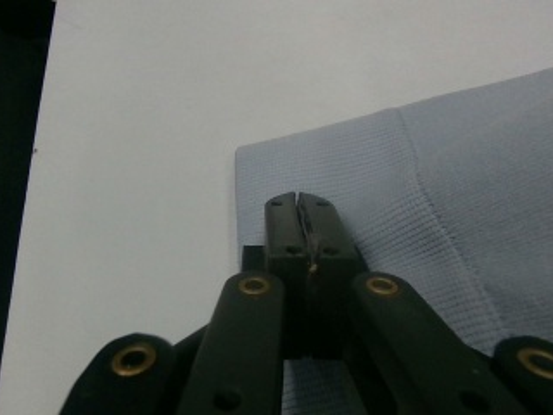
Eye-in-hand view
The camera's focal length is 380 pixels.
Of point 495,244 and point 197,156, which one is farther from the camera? point 197,156
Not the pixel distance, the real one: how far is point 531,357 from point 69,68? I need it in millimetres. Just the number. 207
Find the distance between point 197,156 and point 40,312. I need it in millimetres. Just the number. 79
